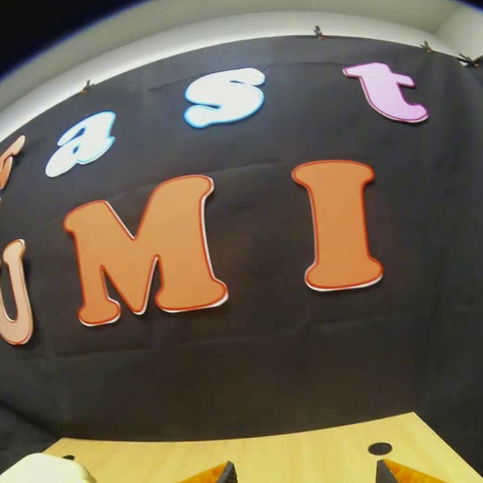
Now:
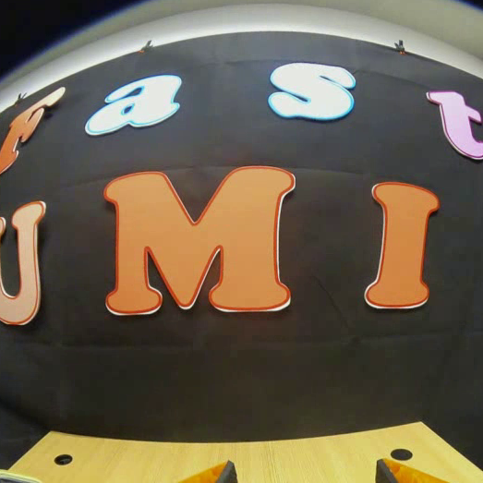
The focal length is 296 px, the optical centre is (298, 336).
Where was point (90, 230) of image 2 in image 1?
[59, 257]
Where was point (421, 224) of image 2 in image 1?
[356, 198]
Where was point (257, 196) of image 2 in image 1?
[181, 203]
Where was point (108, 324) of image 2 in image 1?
[85, 335]
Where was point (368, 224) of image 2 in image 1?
[295, 208]
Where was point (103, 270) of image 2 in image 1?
[73, 289]
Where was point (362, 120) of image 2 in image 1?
[275, 111]
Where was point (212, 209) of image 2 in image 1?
[146, 223]
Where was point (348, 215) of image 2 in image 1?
[274, 204]
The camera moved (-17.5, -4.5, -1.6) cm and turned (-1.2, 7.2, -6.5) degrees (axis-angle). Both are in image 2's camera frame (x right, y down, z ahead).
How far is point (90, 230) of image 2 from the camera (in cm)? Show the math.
In image 1: (59, 257)
Lens distortion: too large to triangulate
Depth ≈ 43.3 cm
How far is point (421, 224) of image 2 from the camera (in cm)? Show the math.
In image 1: (356, 198)
Lens distortion: too large to triangulate
Depth ≈ 55.8 cm
